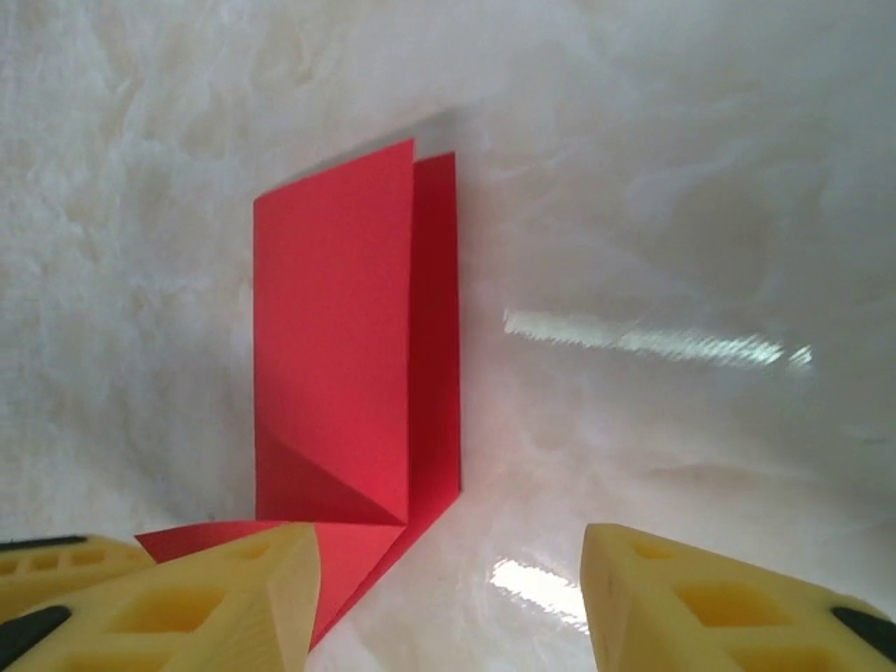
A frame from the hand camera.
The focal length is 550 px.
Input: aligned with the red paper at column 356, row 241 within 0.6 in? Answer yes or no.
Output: No
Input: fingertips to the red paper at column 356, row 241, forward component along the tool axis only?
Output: Roughly 9.8 cm
